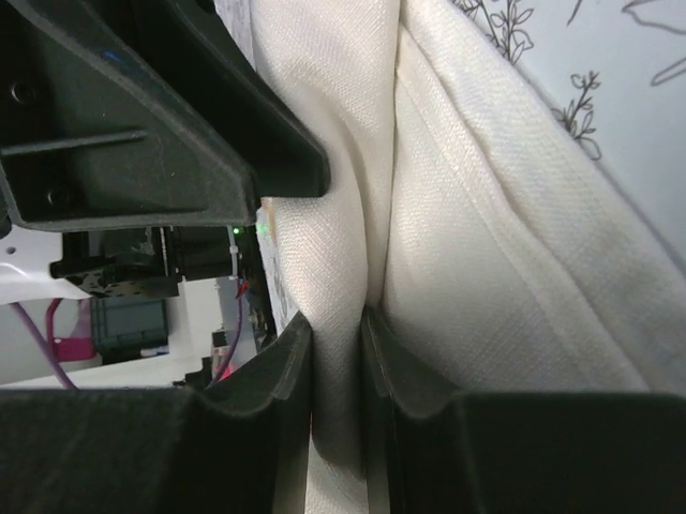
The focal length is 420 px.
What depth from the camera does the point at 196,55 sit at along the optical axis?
0.416ft

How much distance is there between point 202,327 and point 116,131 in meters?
2.221

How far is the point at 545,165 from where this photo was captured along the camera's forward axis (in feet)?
0.263

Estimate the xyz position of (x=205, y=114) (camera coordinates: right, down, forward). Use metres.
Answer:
(-0.044, -0.047, 0.133)

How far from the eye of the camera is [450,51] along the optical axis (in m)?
0.101

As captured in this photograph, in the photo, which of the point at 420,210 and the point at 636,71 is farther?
the point at 420,210

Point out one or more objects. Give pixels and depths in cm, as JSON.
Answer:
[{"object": "napkin", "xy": [505, 246], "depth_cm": 9.2}]

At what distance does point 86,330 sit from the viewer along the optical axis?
2093 millimetres

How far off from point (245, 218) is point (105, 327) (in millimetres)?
2368

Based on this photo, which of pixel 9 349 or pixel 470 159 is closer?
pixel 470 159

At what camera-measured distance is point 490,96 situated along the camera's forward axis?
9.1cm

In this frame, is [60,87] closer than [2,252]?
Yes

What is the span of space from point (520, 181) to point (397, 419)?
0.180ft

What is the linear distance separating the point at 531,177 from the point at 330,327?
2.64 inches

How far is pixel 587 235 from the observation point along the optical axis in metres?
0.074

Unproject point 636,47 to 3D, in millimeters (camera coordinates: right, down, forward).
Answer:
(44, -32, 62)

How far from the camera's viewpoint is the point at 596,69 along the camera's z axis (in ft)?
0.224

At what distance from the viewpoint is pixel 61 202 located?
5.10 inches
